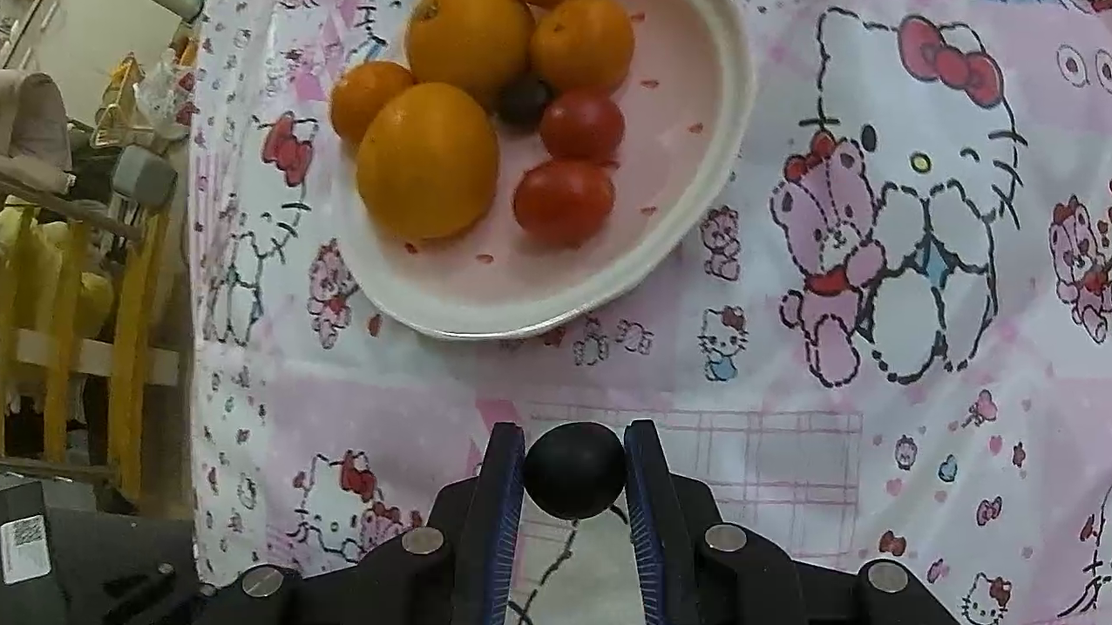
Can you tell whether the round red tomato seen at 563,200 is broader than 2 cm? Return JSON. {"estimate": true}
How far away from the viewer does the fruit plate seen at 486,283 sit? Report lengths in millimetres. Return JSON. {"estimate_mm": 212}
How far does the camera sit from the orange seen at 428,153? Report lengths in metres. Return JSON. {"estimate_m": 0.192}
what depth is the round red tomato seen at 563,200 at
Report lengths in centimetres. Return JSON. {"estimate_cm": 18.7}
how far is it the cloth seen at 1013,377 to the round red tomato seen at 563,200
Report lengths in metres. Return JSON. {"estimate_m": 0.167}
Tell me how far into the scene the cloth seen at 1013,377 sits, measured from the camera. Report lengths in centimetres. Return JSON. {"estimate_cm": 12.8}
